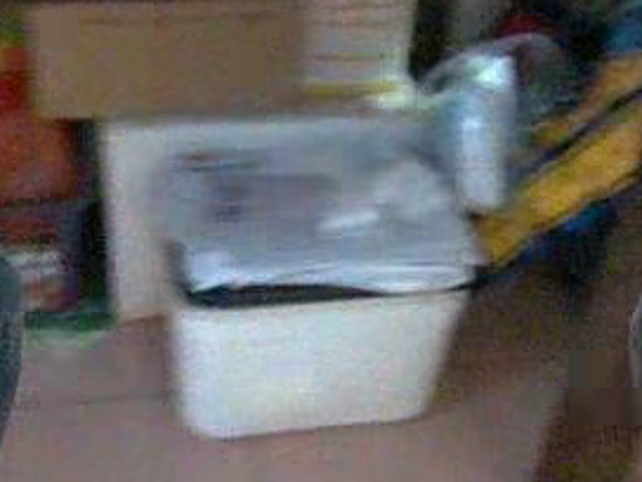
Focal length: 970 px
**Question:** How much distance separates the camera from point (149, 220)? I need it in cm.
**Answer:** approximately 110 cm

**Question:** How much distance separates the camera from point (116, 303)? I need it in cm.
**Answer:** approximately 118 cm

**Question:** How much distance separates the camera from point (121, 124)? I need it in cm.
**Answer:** approximately 104 cm

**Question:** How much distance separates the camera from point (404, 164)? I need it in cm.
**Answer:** approximately 104 cm

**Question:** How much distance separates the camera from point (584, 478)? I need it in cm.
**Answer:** approximately 92 cm

